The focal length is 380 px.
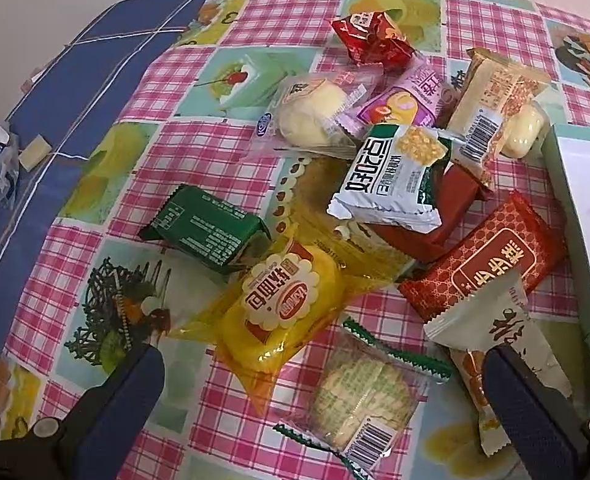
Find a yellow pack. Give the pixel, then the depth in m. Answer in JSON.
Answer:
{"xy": [283, 309], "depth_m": 0.186}

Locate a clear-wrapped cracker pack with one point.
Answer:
[362,395]

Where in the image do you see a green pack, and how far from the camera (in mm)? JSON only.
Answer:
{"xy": [206, 229], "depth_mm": 237}

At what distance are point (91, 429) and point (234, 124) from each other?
0.944 feet

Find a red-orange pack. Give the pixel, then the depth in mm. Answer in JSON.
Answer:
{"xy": [491, 263], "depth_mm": 211}

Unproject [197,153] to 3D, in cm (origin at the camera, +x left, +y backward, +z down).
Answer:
(8.3, -30.7, -7.3)

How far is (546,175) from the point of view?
246mm

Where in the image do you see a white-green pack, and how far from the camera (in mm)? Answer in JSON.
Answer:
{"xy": [393, 177], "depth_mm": 204}

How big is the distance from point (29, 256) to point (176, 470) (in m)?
0.235

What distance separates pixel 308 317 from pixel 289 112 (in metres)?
0.144

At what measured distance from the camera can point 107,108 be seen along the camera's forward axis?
36.8cm

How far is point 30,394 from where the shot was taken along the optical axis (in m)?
0.222

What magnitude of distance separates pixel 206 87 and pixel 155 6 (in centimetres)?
30.2

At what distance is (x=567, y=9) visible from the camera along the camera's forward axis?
1.103 ft

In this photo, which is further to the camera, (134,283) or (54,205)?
(54,205)

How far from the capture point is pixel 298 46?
0.363m

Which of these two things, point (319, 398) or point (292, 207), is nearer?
point (319, 398)

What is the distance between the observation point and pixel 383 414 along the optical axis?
0.174 metres

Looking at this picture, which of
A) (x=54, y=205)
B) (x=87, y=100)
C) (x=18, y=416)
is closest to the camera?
(x=18, y=416)

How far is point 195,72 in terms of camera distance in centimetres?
36.8

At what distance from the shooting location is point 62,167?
0.336 meters

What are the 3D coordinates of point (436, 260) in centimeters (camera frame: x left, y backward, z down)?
(-8.8, -22.2, 1.3)
